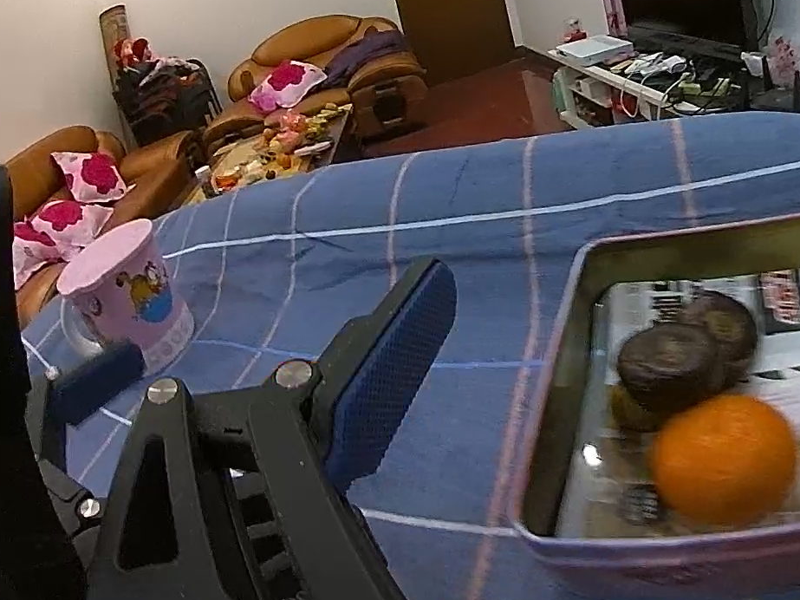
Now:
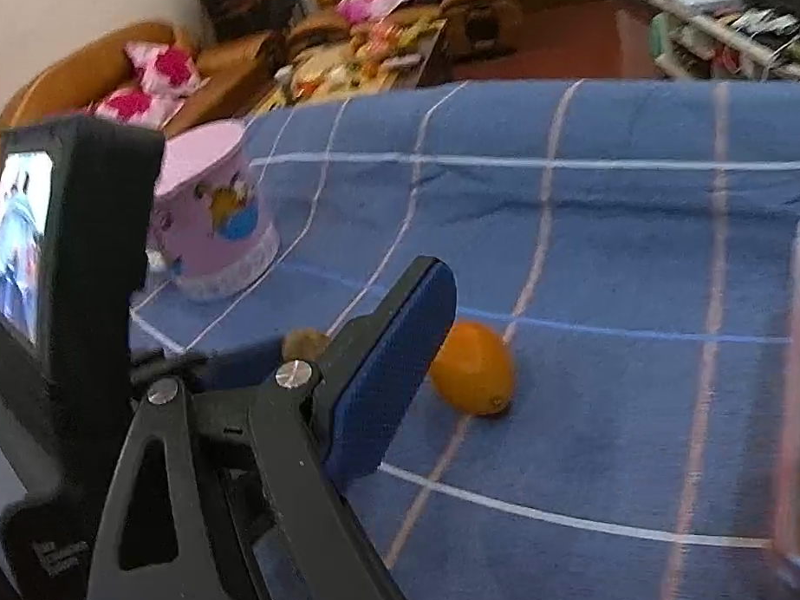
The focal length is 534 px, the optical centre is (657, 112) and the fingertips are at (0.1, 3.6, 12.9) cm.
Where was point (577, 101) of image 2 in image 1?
[412, 170]
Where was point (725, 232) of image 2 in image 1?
[536, 271]
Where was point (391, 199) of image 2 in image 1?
[276, 274]
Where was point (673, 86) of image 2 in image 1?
[491, 147]
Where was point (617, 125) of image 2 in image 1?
[444, 187]
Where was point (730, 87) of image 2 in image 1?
[537, 140]
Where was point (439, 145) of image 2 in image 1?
[307, 223]
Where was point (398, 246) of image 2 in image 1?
[284, 313]
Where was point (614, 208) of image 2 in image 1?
[445, 260]
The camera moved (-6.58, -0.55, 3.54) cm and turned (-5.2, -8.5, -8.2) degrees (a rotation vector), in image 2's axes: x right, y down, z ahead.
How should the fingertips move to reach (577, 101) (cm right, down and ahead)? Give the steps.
Match in image 1: (412, 170)
Lens distortion: too large to triangulate
Depth ≈ 30.5 cm
Right of the camera = (x - centre x) · depth / focal length = (577 - 657) · 30.5 / 534 = -4.6 cm
Down from the camera = (y - centre y) · depth / focal length = (101 - 112) · 30.5 / 534 = -0.6 cm
From the fingertips = (right, down, depth) - fingertips = (-4.6, -0.6, 30.5) - (0.1, 3.6, 12.9) = (-4.7, -4.2, 17.6) cm
Would the fingertips close on that exact spot? no
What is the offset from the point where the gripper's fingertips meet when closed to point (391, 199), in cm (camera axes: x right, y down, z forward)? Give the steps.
Match in image 1: (276, 274)
Lens distortion: too large to triangulate
Depth ≈ 29.9 cm
Right of the camera ≈ -16.5 cm
Down from the camera ≈ 5.4 cm
From the fingertips = (right, down, depth) - fingertips = (-16.5, 5.4, 29.9) - (0.1, 3.6, 12.9) = (-16.6, 1.8, 17.0) cm
Would the fingertips close on that exact spot? no
